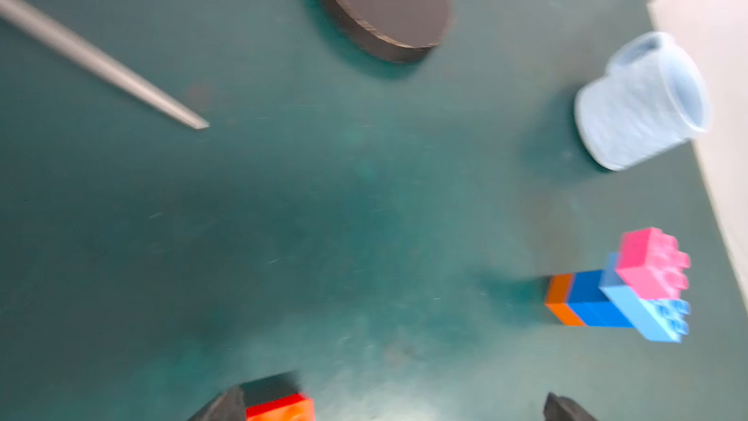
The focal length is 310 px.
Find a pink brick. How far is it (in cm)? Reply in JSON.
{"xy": [649, 268], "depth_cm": 19.3}
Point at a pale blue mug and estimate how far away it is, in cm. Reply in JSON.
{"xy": [643, 108], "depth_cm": 30.1}
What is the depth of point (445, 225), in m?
0.24
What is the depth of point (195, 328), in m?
0.16
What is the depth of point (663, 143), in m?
0.31
